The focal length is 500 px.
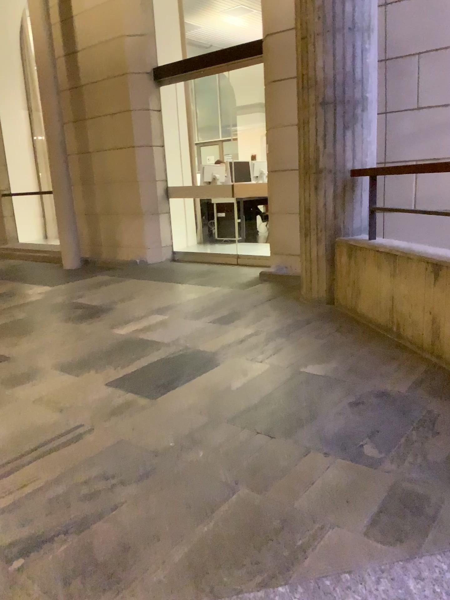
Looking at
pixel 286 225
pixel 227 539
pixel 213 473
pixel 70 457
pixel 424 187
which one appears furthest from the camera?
pixel 286 225

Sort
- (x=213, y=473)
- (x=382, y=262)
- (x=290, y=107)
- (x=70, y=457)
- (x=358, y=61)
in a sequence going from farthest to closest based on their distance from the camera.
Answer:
(x=290, y=107) → (x=358, y=61) → (x=382, y=262) → (x=70, y=457) → (x=213, y=473)

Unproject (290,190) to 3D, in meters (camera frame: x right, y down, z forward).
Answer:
(0.60, -0.93, 4.50)

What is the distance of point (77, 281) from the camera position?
4949 millimetres

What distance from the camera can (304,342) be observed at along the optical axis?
282 centimetres

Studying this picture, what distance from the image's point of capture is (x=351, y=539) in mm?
1279

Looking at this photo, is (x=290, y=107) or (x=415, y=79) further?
(x=290, y=107)

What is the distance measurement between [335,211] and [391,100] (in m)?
1.23

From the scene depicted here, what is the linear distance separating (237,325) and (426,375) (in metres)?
1.27

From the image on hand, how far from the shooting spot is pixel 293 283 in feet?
14.3

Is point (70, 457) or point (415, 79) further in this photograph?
point (415, 79)

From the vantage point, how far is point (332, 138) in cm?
329

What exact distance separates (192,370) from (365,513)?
1273 millimetres

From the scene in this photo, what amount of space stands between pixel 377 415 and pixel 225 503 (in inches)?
30.2

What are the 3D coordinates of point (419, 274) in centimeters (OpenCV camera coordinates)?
(99, -10, 253)

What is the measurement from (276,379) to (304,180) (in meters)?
1.72

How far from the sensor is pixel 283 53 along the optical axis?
424cm

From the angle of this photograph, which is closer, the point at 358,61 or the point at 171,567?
the point at 171,567

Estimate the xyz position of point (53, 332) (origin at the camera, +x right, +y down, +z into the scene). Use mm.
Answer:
(-1119, 259, 3285)

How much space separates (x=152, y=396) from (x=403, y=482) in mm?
1129

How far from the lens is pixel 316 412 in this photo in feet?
6.51

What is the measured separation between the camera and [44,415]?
2.09 meters

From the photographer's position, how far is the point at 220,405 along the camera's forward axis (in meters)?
2.09
